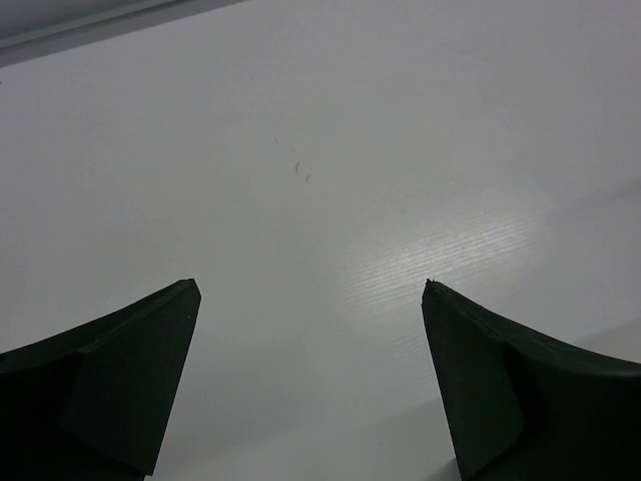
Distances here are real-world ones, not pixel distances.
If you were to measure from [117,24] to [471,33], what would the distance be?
0.414 metres

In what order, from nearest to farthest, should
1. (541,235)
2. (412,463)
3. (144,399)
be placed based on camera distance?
1. (144,399)
2. (412,463)
3. (541,235)

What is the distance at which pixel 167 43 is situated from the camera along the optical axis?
0.444 m

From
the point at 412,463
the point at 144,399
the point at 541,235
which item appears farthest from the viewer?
the point at 541,235

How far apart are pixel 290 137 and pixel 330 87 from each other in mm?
75

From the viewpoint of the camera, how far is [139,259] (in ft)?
1.310

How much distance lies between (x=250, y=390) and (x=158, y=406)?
0.281 m

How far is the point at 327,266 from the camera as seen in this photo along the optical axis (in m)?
0.406

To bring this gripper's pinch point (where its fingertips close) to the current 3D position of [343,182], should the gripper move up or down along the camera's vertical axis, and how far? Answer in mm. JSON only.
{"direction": "up", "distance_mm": 81}

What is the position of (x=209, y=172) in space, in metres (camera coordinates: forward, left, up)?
(0.419, 0.122, 0.072)

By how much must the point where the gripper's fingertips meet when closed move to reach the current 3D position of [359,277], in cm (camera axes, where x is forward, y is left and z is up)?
(25.6, -4.2, -1.9)

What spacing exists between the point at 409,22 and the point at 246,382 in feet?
1.447

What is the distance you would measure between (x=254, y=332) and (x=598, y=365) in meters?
0.351

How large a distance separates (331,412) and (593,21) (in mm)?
545

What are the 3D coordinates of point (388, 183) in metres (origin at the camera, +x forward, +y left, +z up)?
(0.424, -0.069, 0.061)

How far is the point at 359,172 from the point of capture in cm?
42.5

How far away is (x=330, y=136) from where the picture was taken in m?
0.431

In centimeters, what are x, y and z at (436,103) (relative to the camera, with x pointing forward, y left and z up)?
(44.3, -12.7, 15.5)

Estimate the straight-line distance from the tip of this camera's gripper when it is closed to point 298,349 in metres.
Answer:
0.257

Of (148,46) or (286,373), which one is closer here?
(286,373)

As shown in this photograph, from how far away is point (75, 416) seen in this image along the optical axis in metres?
0.079

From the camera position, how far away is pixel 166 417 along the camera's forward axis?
12.4cm

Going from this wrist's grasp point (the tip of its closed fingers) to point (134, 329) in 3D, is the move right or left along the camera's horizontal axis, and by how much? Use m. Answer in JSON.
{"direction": "left", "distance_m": 0.043}

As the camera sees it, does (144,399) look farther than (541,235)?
No

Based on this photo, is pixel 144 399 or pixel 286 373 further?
pixel 286 373

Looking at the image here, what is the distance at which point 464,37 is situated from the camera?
0.460 metres

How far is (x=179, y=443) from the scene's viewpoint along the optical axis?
370 millimetres
